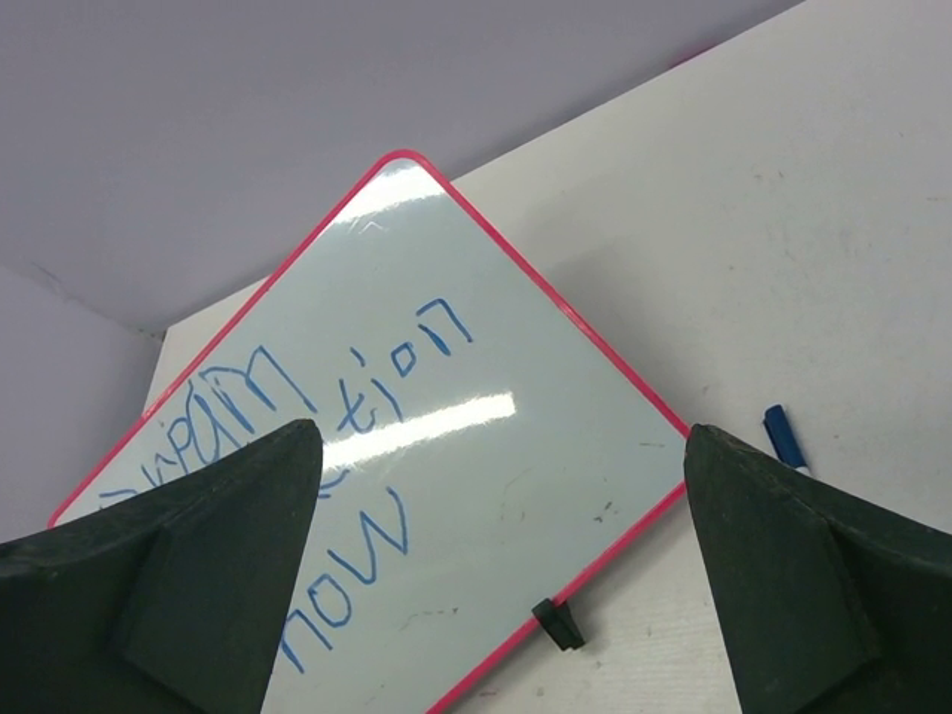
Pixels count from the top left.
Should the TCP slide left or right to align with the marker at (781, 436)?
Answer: right
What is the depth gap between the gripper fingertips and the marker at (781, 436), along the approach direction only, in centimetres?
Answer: 12.9 centimetres
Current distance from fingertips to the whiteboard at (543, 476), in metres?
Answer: 0.260 metres
